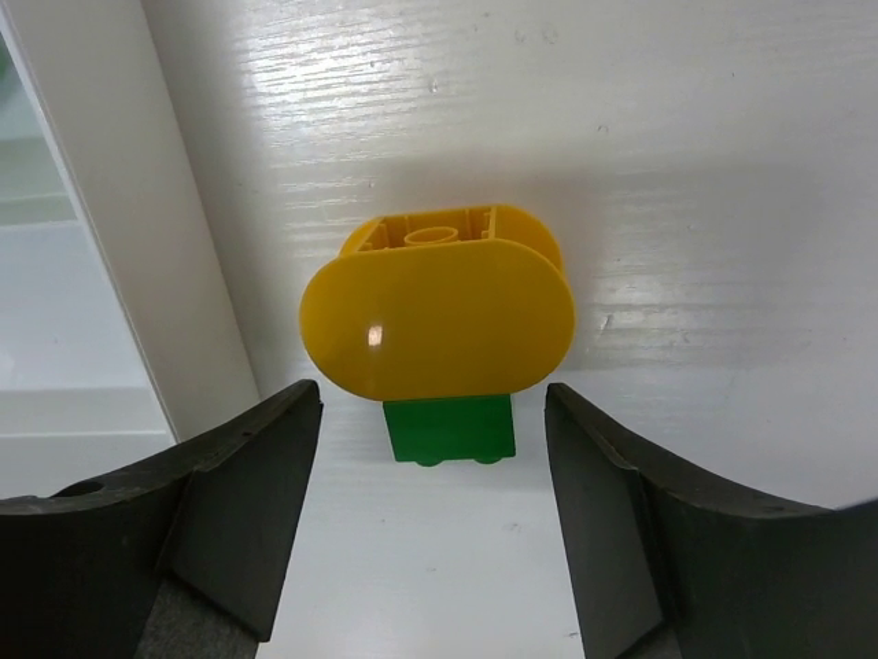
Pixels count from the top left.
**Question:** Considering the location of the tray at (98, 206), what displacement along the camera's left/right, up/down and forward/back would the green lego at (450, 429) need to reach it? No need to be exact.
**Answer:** left 7cm, up 5cm, back 2cm

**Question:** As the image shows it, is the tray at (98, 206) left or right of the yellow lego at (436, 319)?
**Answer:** left

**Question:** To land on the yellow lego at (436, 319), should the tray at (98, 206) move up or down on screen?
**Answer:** down

